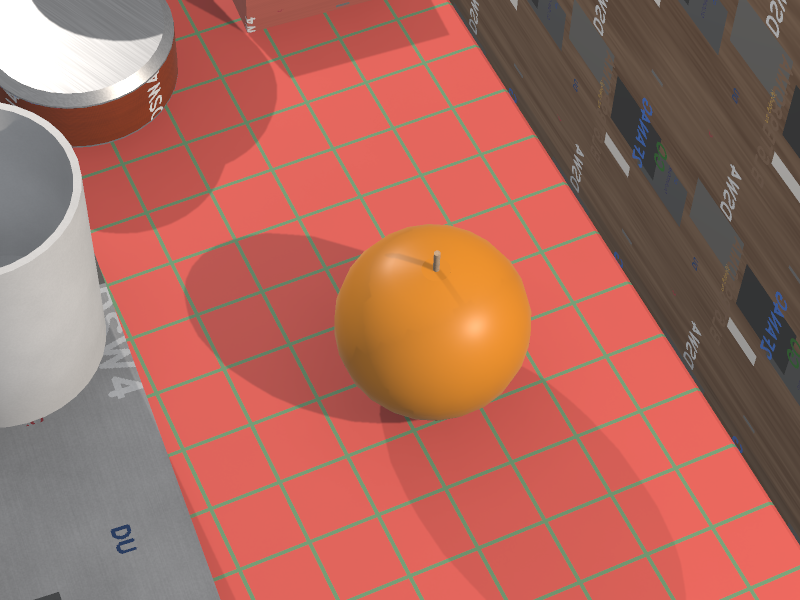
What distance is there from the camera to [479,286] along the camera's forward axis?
2.559 feet

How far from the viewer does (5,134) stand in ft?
2.601

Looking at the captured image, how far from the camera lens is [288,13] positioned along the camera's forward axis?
940mm

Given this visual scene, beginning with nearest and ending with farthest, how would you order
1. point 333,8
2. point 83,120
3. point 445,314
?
point 445,314
point 83,120
point 333,8

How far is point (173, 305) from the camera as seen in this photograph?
0.854 m

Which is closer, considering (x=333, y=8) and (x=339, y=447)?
(x=339, y=447)

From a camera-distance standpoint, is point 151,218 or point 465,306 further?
point 151,218

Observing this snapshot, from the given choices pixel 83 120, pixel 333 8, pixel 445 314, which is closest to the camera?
pixel 445 314

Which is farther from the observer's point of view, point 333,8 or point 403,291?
point 333,8

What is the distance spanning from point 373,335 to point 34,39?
0.220m

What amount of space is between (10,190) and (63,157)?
5.4cm

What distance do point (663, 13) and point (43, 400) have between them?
559 millimetres

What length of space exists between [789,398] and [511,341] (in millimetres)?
508

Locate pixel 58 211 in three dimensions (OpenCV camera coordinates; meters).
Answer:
(-0.135, -0.035, 0.819)

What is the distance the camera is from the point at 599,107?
4.511ft

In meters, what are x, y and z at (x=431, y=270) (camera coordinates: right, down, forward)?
(0.012, -0.011, 0.780)

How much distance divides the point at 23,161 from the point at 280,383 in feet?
0.442

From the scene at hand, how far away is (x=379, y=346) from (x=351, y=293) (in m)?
0.026

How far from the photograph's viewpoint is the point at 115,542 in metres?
0.788

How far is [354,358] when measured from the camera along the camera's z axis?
790mm

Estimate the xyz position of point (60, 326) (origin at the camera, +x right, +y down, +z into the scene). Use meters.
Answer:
(-0.128, 0.010, 0.783)

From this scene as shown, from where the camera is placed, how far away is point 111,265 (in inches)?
34.07

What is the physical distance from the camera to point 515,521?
0.800m
